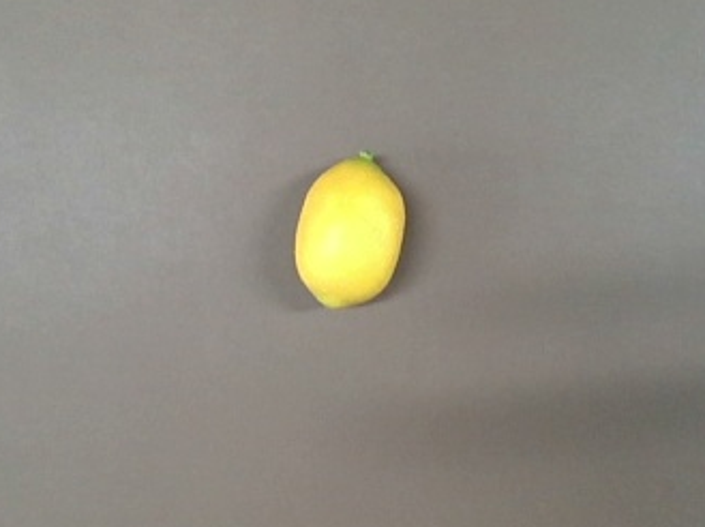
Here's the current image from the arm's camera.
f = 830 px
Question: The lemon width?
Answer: About 0.059 m, judging by the image.

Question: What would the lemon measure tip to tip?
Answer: Somewhere around 0.091 m.

